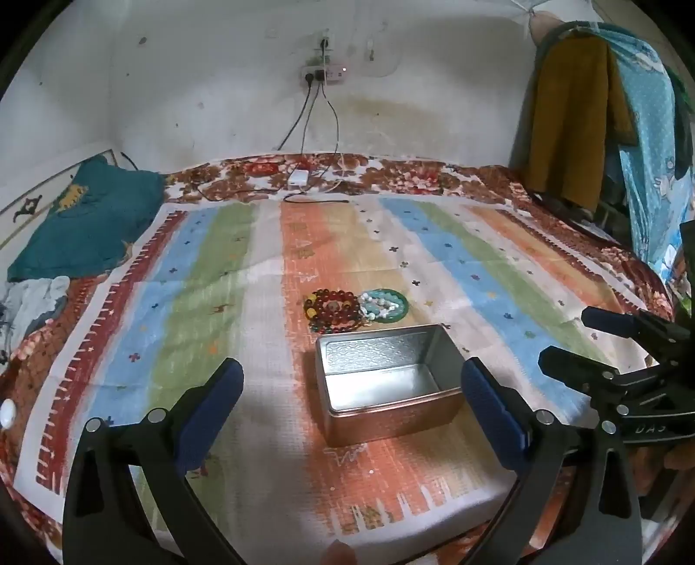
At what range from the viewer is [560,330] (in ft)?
1.237

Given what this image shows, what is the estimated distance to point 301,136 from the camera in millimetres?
980

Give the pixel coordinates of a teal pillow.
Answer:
(87, 218)

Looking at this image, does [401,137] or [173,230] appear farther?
[401,137]

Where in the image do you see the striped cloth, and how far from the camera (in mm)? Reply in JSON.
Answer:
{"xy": [217, 304], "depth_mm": 379}

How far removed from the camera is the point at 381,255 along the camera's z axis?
1.769ft

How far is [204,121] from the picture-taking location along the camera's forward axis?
825 millimetres

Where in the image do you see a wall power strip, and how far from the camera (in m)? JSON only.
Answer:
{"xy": [324, 74], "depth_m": 0.802}

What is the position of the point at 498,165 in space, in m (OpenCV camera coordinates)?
(0.769, -0.639, 1.149)

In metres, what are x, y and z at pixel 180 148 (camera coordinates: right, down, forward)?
(-0.736, -0.594, 0.855)

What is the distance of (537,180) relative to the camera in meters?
1.023

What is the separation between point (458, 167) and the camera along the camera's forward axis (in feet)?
3.783

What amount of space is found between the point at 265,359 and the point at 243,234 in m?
0.368

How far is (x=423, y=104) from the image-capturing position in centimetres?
98.4

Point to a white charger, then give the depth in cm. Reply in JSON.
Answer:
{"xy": [298, 177], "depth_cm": 91.9}

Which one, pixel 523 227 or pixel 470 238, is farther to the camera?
pixel 523 227

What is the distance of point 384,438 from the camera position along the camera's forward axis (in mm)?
233

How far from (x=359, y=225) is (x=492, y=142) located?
1.081m

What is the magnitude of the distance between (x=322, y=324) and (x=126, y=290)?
381mm

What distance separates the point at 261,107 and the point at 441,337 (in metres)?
1.082

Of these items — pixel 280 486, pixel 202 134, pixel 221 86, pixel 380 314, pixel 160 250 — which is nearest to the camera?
pixel 280 486
